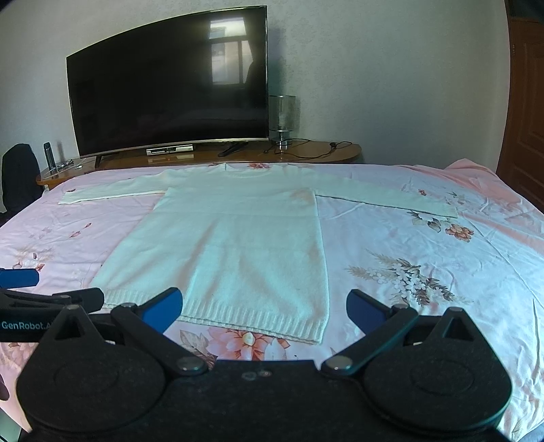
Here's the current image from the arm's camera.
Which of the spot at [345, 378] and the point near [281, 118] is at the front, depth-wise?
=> spot at [345, 378]
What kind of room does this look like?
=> It looks like a bedroom, with a large covered bed in the foreground.
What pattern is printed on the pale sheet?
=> The sheet has a floral pattern with flowers and leaves.
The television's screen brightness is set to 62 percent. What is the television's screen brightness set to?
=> 62 percent
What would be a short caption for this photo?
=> Pale green long-sleeved top laid out flat
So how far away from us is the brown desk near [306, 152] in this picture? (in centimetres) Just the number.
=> 118.9
